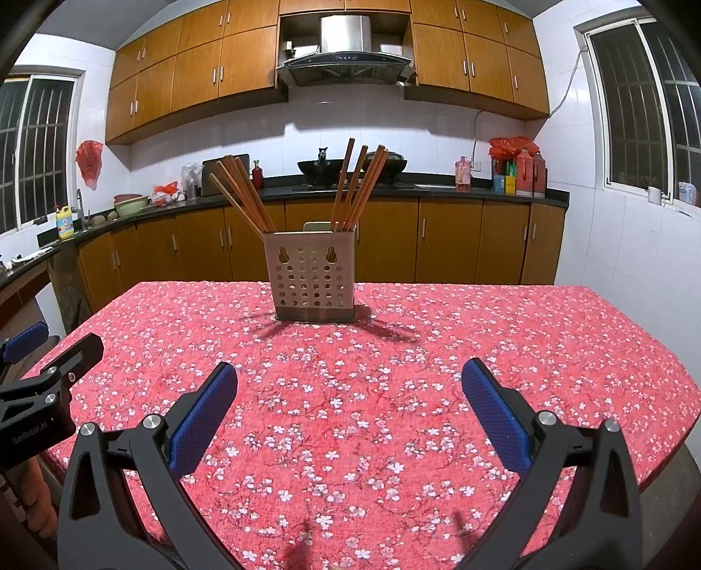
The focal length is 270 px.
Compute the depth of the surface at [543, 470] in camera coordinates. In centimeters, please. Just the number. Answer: 4.2
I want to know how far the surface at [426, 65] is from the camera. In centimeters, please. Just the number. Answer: 127.8
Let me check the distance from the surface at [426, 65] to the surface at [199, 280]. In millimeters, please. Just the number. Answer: 2088
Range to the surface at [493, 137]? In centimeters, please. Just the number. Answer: 176.9
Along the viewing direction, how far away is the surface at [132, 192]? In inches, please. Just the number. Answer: 73.3
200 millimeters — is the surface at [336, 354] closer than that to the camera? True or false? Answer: false
